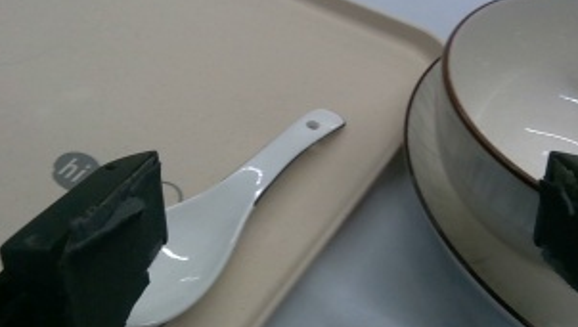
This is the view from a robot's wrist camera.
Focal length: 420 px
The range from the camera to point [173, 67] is 24.1 centimeters.
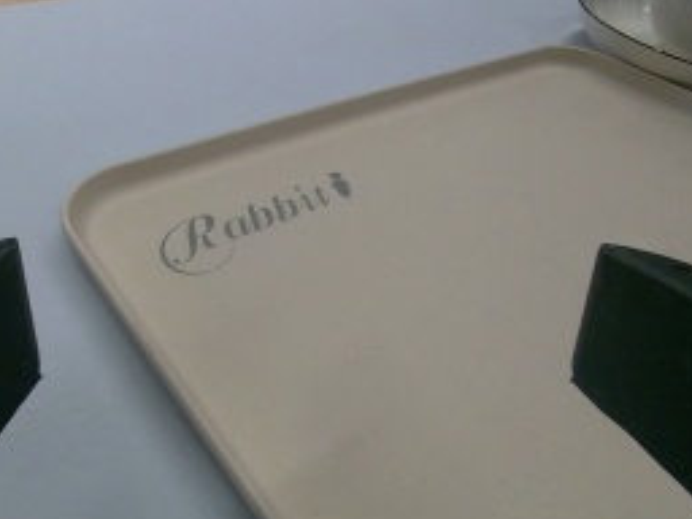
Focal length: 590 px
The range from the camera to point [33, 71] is 32.1 centimeters.
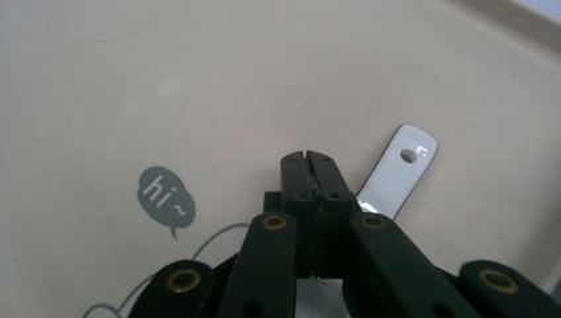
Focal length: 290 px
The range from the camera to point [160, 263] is 10.8 centimeters.
